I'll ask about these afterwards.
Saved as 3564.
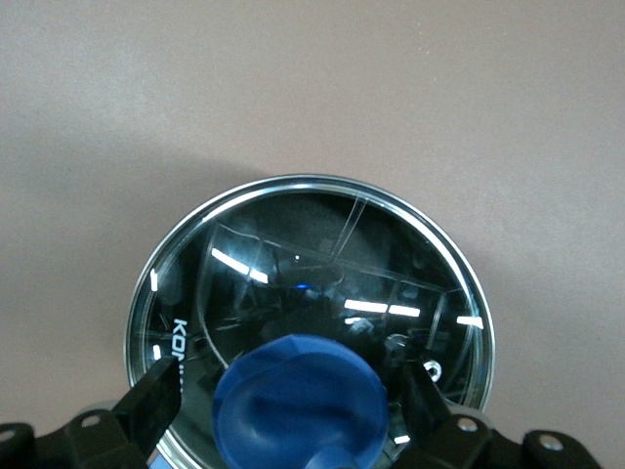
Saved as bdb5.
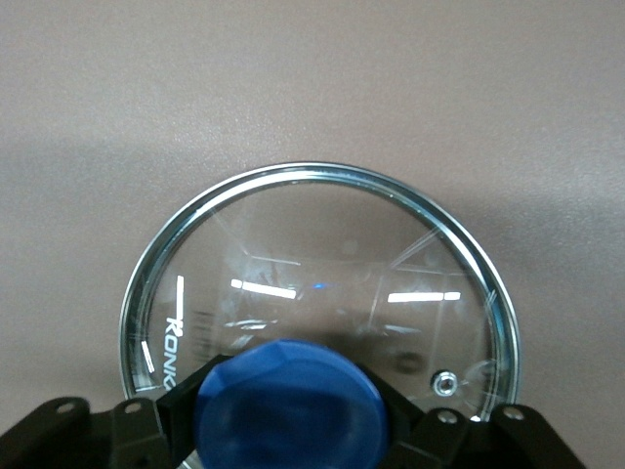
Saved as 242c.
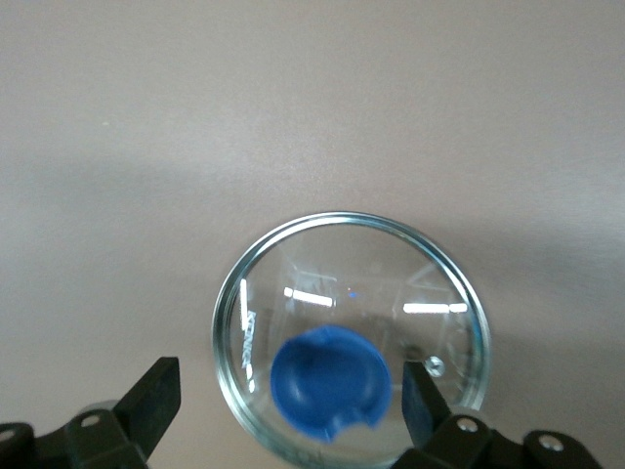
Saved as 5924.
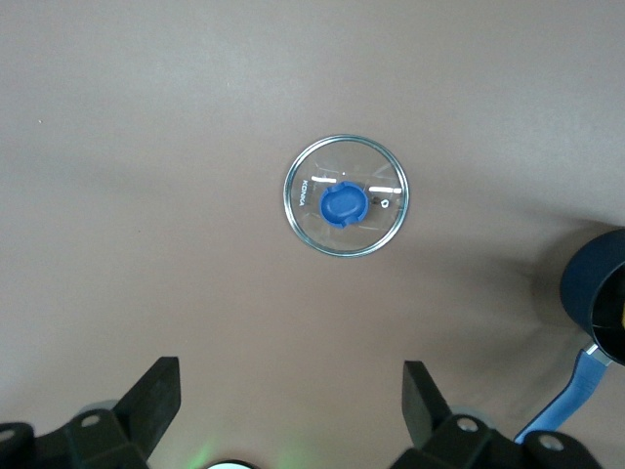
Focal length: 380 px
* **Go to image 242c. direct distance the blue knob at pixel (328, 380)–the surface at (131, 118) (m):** 0.212
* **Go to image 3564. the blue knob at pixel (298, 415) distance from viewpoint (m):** 0.134
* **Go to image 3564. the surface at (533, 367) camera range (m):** 0.267
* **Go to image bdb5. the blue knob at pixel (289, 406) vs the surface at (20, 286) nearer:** blue knob at pixel (289, 406)
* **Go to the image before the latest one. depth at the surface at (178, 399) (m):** 0.151
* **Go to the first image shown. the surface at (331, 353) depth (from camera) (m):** 0.128
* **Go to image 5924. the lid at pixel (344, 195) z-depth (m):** 0.484
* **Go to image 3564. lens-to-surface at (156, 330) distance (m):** 0.179
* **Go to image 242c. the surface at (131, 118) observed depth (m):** 0.255
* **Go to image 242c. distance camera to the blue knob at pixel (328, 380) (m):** 0.194
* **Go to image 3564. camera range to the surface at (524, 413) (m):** 0.272
